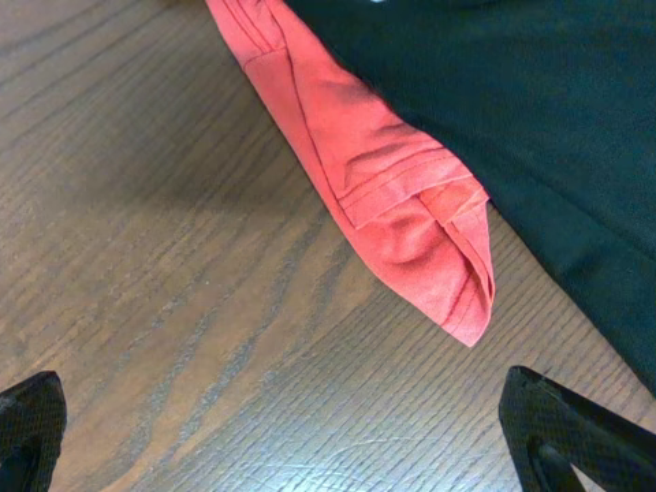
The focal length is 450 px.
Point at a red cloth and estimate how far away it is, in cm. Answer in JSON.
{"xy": [384, 192], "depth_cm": 21.6}
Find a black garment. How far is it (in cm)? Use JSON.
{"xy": [556, 123], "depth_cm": 22.4}
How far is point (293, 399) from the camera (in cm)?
22.5
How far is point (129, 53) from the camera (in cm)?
25.8
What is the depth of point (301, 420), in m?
0.22
